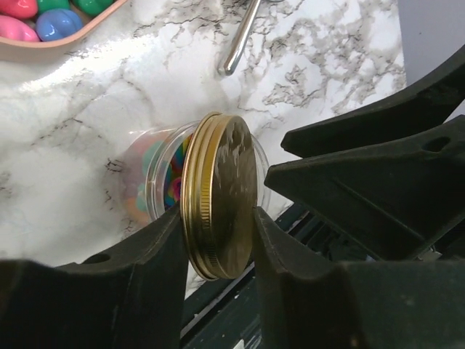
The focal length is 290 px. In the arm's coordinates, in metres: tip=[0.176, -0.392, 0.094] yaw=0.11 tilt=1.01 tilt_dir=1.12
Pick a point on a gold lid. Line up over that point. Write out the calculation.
Gold lid: pixel (219, 187)
Going straight down, the gripper lands at: (222, 213)
Offset right in the picture ≈ -0.012 m
Offset up in the picture ≈ 0.015 m
Picture right, in the arm's axes = (cos(yaw), sin(yaw)) = (cos(0.11), sin(0.11)) = (0.994, 0.110)
Picture up, in the arm's axes = (-sin(yaw), cos(yaw)) = (-0.110, 0.994)
Move = offset right × picture right + offset up × picture up = -0.012 × (0.994, 0.110) + 0.015 × (-0.110, 0.994) = (-0.014, 0.014) m
Goal = tip + move = (0.176, -0.392) + (-0.014, 0.014) = (0.162, -0.378) m
Length of the move = √((-0.014)² + 0.014²) = 0.01980 m
Lined up before moving (within 0.02 m)? 0.01980 < 0.02, so yes
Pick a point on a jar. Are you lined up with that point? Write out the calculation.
Jar: pixel (154, 159)
Going straight down, the gripper lands at: (222, 213)
Offset right in the picture ≈ -0.023 m
Offset up in the picture ≈ 0.028 m
Picture right, in the arm's axes = (cos(yaw), sin(yaw)) = (cos(0.11), sin(0.11)) = (0.994, 0.110)
Picture up, in the arm's axes = (-sin(yaw), cos(yaw)) = (-0.110, 0.994)
Move = offset right × picture right + offset up × picture up = -0.023 × (0.994, 0.110) + 0.028 × (-0.110, 0.994) = (-0.026, 0.025) m
Goal = tip + move = (0.176, -0.392) + (-0.026, 0.025) = (0.150, -0.367) m
Length of the move = √((-0.026)² + 0.025²) = 0.036 m
Lined up (within 0.02 m)? 0.036 ≥ 0.02, so no
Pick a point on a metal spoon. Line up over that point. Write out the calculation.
Metal spoon: pixel (227, 67)
Going straight down, the gripper lands at: (222, 213)
Offset right in the picture ≈ 0.053 m
Offset up in the picture ≈ 0.099 m
Picture right, in the arm's axes = (cos(yaw), sin(yaw)) = (cos(0.11), sin(0.11)) = (0.994, 0.110)
Picture up, in the arm's axes = (-sin(yaw), cos(yaw)) = (-0.110, 0.994)
Move = offset right × picture right + offset up × picture up = 0.053 × (0.994, 0.110) + 0.099 × (-0.110, 0.994) = (0.042, 0.104) m
Goal = tip + move = (0.176, -0.392) + (0.042, 0.104) = (0.218, -0.288) m
Length of the move = √(0.042² + 0.104²) = 0.112 m
Lined up before moving (within 0.02 m)? 0.112 ≥ 0.02, so no
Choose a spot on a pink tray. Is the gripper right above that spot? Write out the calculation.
Pink tray: pixel (15, 51)
Going straight down, the gripper lands at: (222, 213)
Offset right in the picture ≈ -0.081 m
Offset up in the picture ≈ 0.076 m
Picture right, in the arm's axes = (cos(yaw), sin(yaw)) = (cos(0.11), sin(0.11)) = (0.994, 0.110)
Picture up, in the arm's axes = (-sin(yaw), cos(yaw)) = (-0.110, 0.994)
Move = offset right × picture right + offset up × picture up = -0.081 × (0.994, 0.110) + 0.076 × (-0.110, 0.994) = (-0.089, 0.067) m
Goal = tip + move = (0.176, -0.392) + (-0.089, 0.067) = (0.087, -0.325) m
Length of the move = √((-0.089)² + 0.067²) = 0.111 m
Lined up (within 0.02 m)? 0.111 ≥ 0.02, so no
